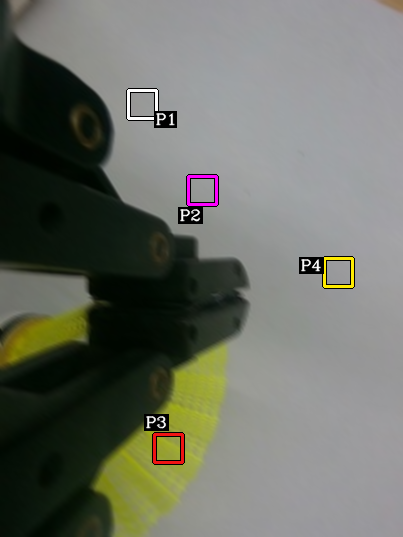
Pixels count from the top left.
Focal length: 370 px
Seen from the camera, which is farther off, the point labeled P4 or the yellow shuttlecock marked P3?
The point labeled P4
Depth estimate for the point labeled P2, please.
173 mm
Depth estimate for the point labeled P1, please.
183 mm
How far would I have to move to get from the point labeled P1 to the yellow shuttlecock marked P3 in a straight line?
157 mm
